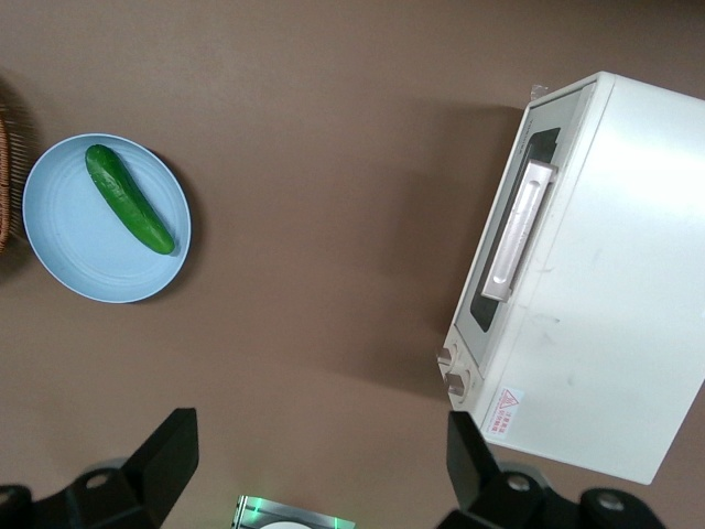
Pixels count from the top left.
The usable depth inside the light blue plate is 1.7 cm.
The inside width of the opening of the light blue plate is 21.4 cm.
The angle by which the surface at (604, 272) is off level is 1°.
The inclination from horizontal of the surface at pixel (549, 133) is 87°.
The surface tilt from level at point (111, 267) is 1°.
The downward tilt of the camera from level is 78°.
